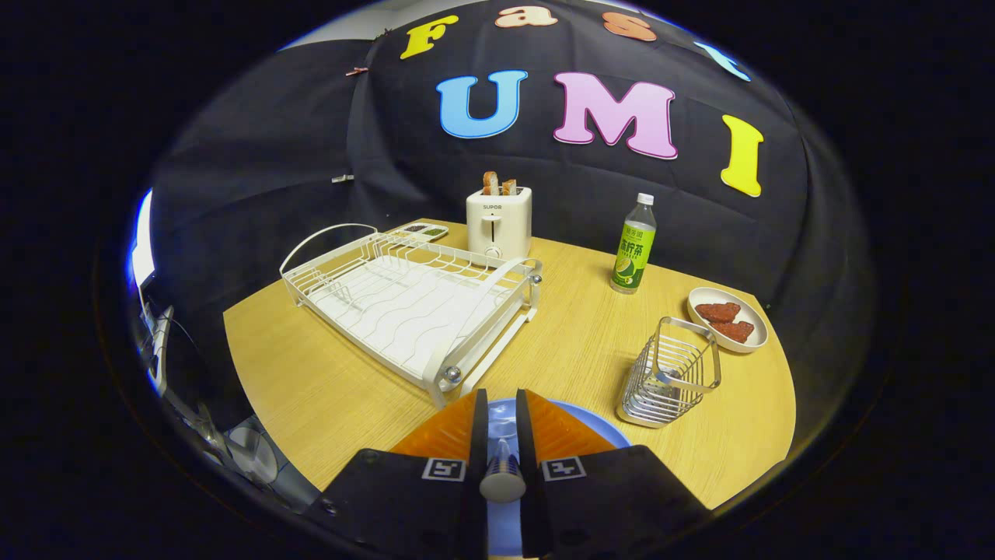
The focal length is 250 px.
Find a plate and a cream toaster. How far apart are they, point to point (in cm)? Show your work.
Plate: at (703, 294), depth ≈ 42.2 cm
Cream toaster: at (499, 215), depth ≈ 45.2 cm
Difference across the image ≈ 46.5 cm
Depth difference = 45.2 - 42.2 = 3.0 cm
Distance = sqrt(difference across the image^2 + depth difference^2) = sqrt(46.5^2 + 3.0^2) = 46.6 cm
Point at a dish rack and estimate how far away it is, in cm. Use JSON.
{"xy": [420, 298], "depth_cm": 41.0}
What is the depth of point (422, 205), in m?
0.861
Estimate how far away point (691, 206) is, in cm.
52.8
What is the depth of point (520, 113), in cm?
55.2
